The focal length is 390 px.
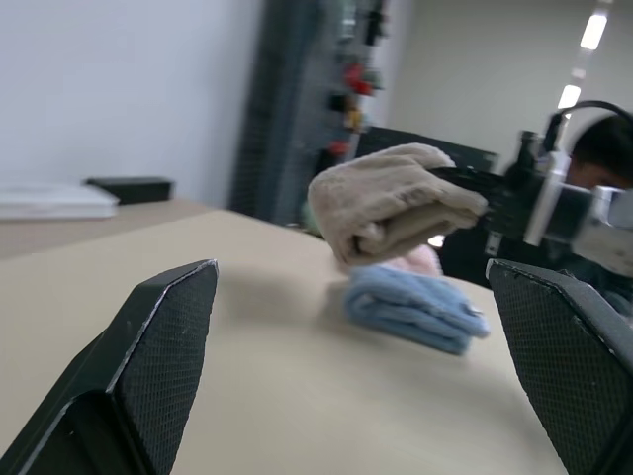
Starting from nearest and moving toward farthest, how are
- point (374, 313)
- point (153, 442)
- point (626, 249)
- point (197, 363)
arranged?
point (153, 442), point (197, 363), point (626, 249), point (374, 313)

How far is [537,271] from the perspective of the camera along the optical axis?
8.3 cm

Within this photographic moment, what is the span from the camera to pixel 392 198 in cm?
33.6

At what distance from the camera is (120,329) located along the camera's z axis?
2.55 inches

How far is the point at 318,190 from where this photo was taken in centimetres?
38.4

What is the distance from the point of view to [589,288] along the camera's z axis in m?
0.073

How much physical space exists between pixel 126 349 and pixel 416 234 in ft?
1.014

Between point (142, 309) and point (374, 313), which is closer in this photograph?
point (142, 309)

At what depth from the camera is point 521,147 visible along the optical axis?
0.329 meters

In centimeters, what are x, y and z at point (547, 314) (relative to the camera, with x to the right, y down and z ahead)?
(4.5, 1.5, 7.5)

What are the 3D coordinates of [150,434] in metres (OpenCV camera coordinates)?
(-0.028, 0.033, 0.064)

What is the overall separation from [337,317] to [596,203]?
10.22 inches

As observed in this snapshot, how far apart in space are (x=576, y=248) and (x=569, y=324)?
29.4 cm

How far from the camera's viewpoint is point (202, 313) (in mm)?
90

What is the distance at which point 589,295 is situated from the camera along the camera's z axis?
0.071 meters

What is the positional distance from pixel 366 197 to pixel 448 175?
81 mm

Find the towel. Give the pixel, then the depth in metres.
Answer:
(391, 203), 0.335 metres
